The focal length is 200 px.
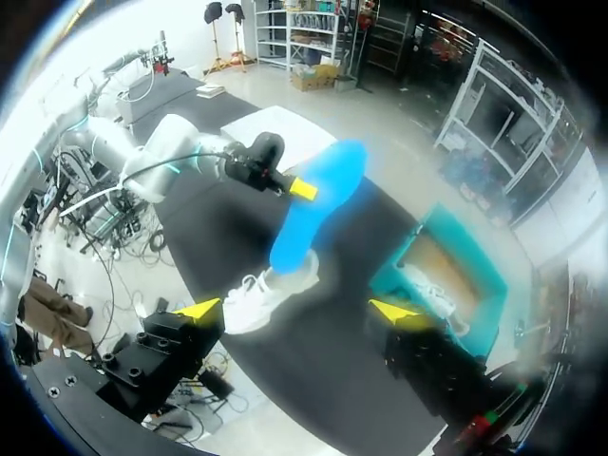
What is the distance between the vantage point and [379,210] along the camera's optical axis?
2.085 feet

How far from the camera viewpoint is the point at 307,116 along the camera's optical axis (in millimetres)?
2264

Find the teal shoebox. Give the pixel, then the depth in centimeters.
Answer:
(446, 275), 52.0 centimeters

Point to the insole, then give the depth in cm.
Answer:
[318,203], 31.7 cm

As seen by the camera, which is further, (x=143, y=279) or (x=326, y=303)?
(x=143, y=279)

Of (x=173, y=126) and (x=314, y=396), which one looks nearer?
(x=173, y=126)

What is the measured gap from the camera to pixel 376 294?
1.656 feet

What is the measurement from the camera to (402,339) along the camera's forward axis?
6.2cm

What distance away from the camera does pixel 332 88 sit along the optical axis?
277.6cm

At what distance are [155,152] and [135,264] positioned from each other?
1.483 meters

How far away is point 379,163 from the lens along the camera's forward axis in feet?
6.162

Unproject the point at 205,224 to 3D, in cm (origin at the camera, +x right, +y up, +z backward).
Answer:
(-29.5, 1.8, -59.5)

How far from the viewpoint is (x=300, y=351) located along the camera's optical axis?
43.4 centimetres

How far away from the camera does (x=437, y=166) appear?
1.940m

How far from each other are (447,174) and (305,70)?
7.957 feet

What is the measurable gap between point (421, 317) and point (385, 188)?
1.869m

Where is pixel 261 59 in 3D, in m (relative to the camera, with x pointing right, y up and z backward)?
(-0.860, 4.051, -3.418)

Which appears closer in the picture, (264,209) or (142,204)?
(264,209)

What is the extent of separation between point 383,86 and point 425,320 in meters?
4.565

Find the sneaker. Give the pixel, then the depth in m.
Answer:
(261, 295), 0.369 m
